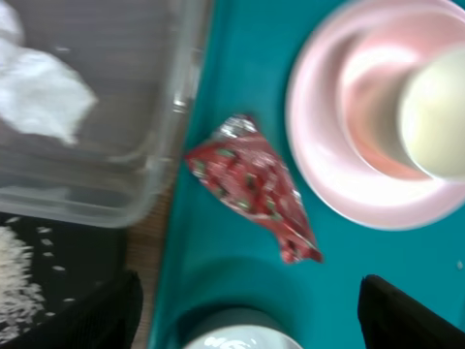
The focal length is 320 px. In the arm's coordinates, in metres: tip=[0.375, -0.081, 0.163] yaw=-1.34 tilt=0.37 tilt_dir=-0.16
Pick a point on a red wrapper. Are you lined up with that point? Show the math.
Red wrapper: pixel (236, 165)
Where the gripper would land: (222, 198)
Offset right in the image ≈ 0.010 m
Offset up in the image ≈ 0.025 m
Image right, in the arm's axes = (cos(yaw), sin(yaw)) = (cos(-1.34), sin(-1.34)) = (0.229, -0.973)
Image up, in the arm's axes = (-sin(yaw), cos(yaw)) = (0.973, 0.229)
Move = offset right × image right + offset up × image up = 0.010 × (0.229, -0.973) + 0.025 × (0.973, 0.229) = (0.027, -0.004) m
New position = tip + move = (0.375, -0.081) + (0.027, -0.004) = (0.402, -0.085) m
Distance to move = √(0.027² + (-0.004)²) = 0.027 m
Lined up (within 0.02 m)? 0.027 ≥ 0.02, so no
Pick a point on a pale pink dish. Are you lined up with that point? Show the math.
Pale pink dish: pixel (389, 204)
Where the gripper would land: (222, 198)
Offset right in the image ≈ 0.143 m
Offset up in the image ≈ -0.009 m
Image right, in the arm's axes = (cos(yaw), sin(yaw)) = (cos(-1.34), sin(-1.34)) = (0.229, -0.973)
Image up, in the arm's axes = (-sin(yaw), cos(yaw)) = (0.973, 0.229)
Move = offset right × image right + offset up × image up = 0.143 × (0.229, -0.973) + (-0.009) × (0.973, 0.229) = (0.024, -0.141) m
New position = tip + move = (0.375, -0.081) + (0.024, -0.141) = (0.399, -0.222) m
Distance to move = √(0.024² + (-0.141)²) = 0.143 m
Lined up (within 0.02 m)? 0.143 ≥ 0.02, so no
